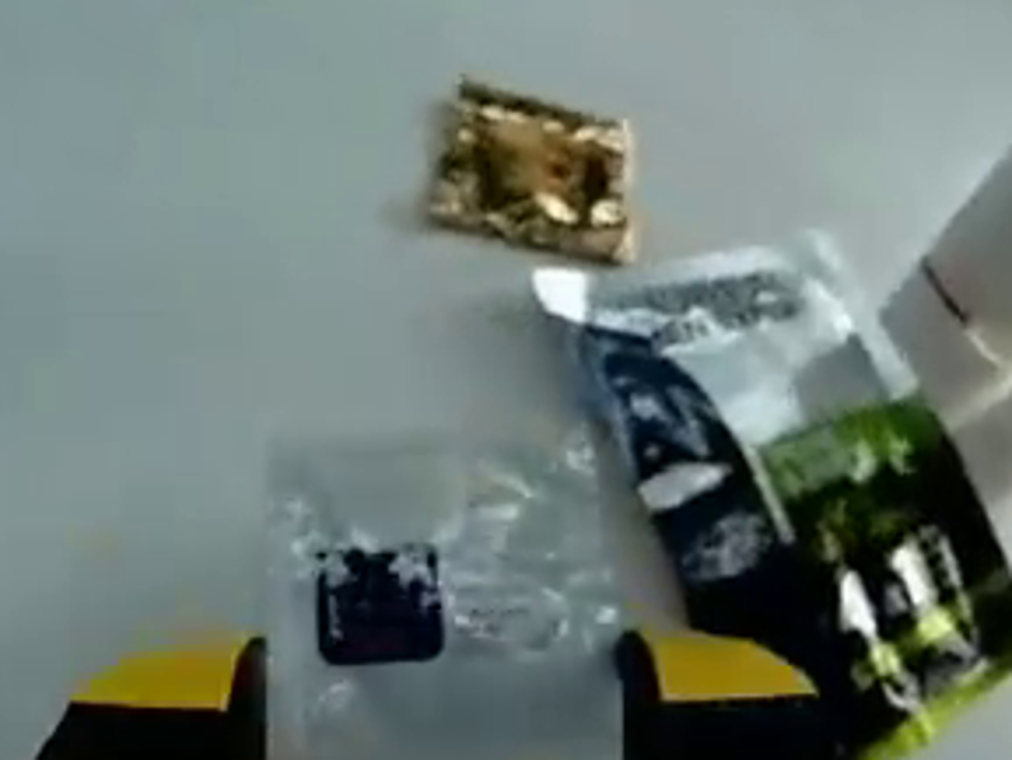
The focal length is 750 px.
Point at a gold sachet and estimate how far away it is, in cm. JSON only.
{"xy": [534, 169], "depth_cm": 22.7}
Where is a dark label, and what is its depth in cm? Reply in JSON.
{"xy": [418, 583], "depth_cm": 12.6}
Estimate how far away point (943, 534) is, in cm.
16.6
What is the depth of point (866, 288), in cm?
22.0
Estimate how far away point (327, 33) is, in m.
0.262
